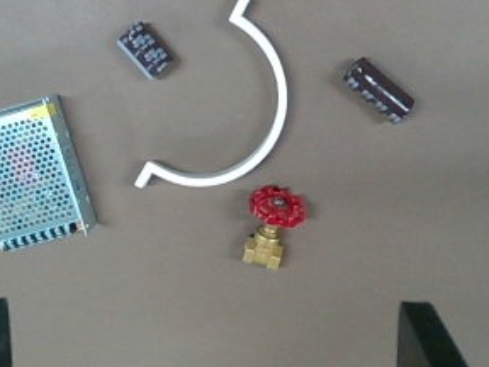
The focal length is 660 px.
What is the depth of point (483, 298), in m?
0.63
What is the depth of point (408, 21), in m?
0.60
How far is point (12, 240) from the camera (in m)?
0.61
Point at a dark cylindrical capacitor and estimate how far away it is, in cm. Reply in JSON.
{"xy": [377, 87], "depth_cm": 58.5}
